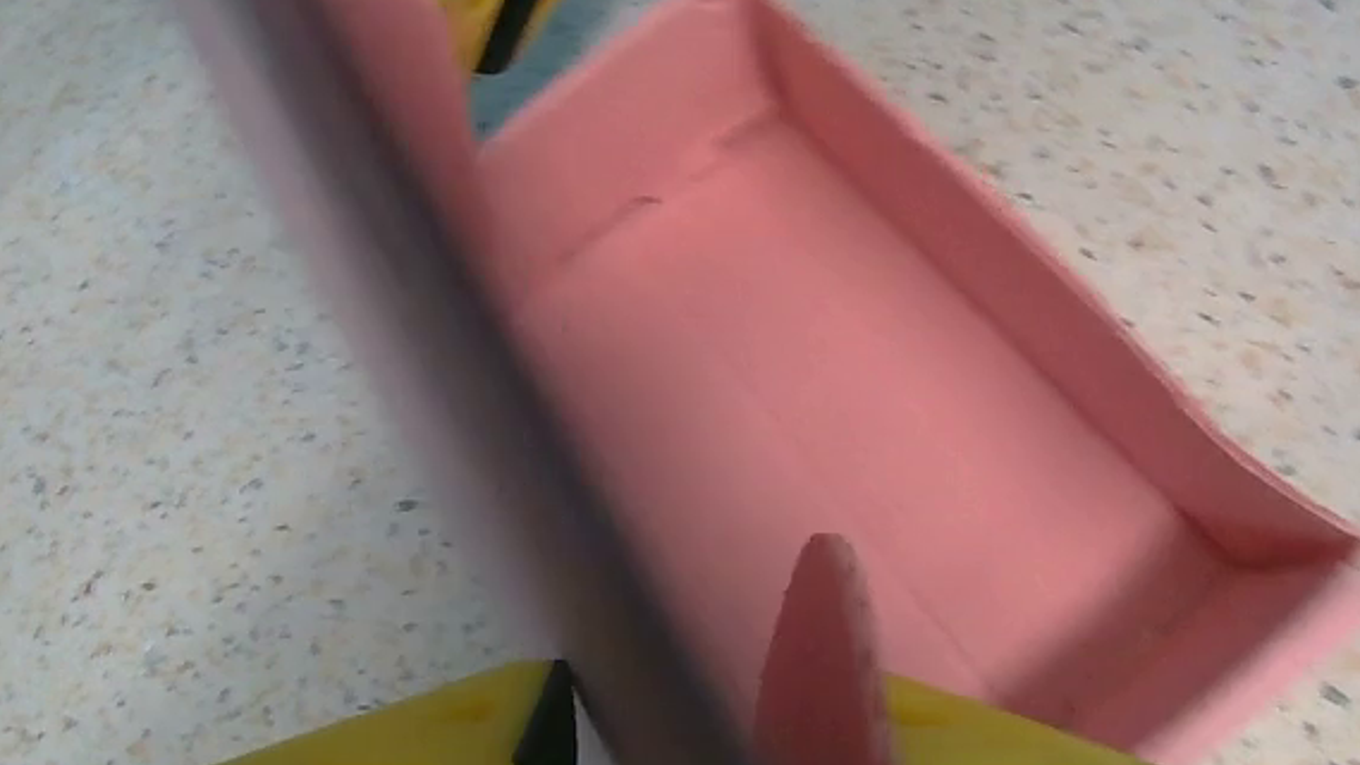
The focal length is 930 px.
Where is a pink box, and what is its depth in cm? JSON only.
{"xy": [797, 333], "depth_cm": 19.9}
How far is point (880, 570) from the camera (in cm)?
17.6
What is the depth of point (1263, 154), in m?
0.186
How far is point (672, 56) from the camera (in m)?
0.192
